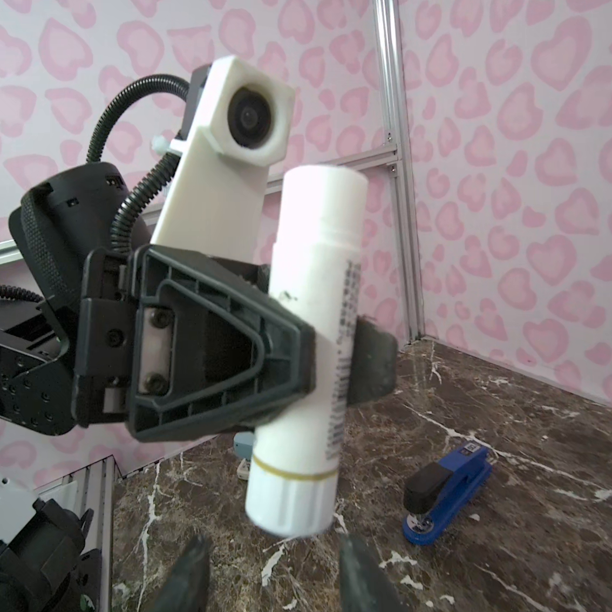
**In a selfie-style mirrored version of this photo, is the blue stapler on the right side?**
no

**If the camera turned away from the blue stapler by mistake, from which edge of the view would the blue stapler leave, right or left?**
right

